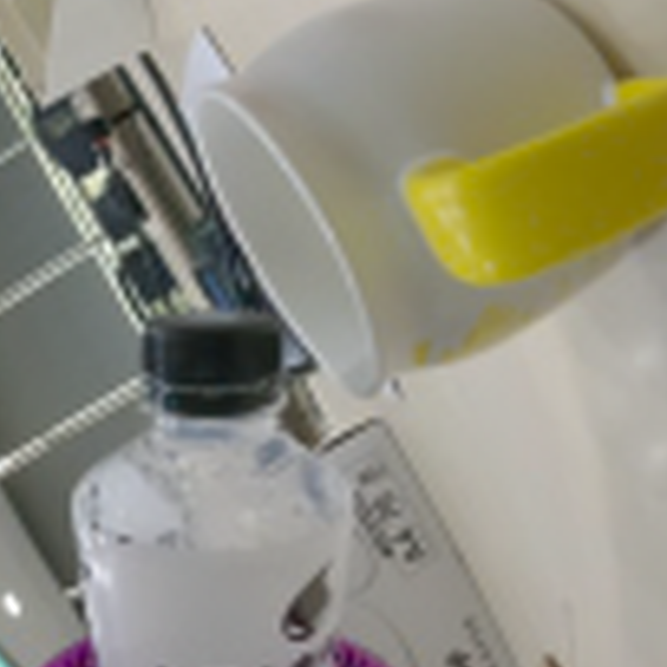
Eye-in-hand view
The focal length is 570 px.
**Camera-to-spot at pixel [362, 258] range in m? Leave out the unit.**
0.1

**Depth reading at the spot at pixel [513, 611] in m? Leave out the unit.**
0.4

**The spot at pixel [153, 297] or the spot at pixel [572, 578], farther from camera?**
spot at pixel [153, 297]

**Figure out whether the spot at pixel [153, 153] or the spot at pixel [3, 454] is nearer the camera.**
spot at pixel [153, 153]

